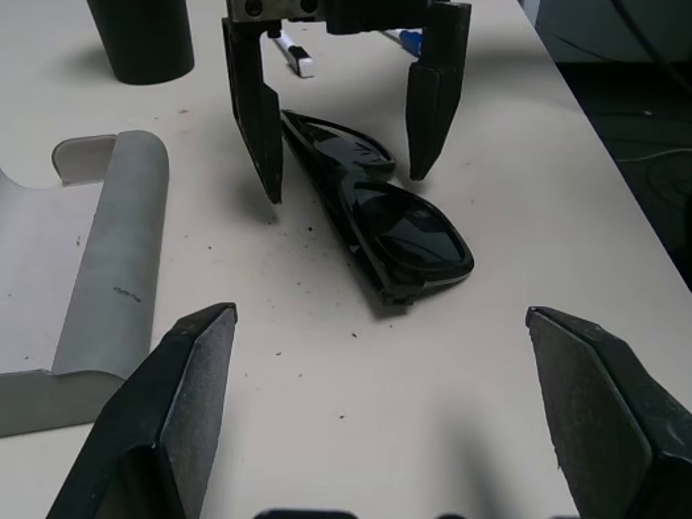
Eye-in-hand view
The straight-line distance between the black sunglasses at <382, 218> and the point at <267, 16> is 9cm.
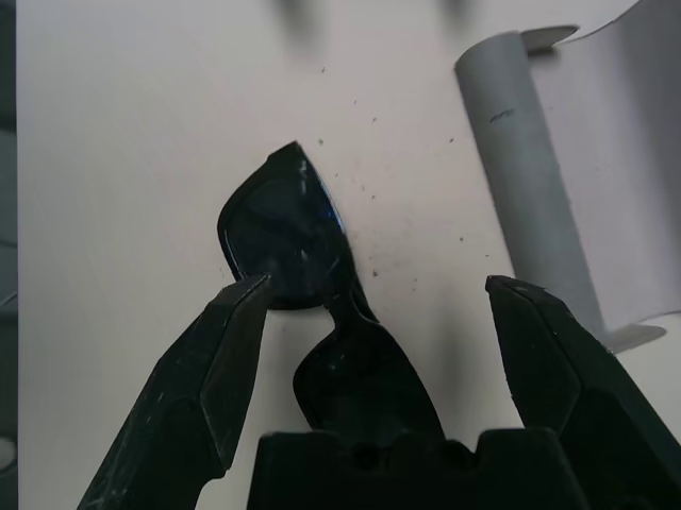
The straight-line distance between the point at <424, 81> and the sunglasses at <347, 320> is 12cm.
